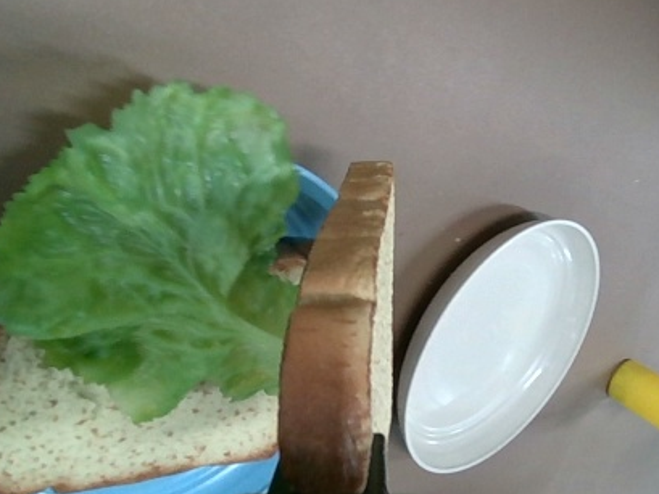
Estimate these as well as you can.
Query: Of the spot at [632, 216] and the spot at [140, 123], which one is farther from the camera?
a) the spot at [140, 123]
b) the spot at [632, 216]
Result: b) the spot at [632, 216]
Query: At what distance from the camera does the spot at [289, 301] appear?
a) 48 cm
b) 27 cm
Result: b) 27 cm
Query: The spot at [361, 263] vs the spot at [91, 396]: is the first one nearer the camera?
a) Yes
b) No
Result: a) Yes
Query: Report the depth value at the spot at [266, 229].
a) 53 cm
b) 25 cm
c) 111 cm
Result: b) 25 cm
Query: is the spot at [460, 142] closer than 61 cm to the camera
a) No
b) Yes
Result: b) Yes
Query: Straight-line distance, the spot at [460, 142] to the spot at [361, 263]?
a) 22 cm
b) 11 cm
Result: a) 22 cm
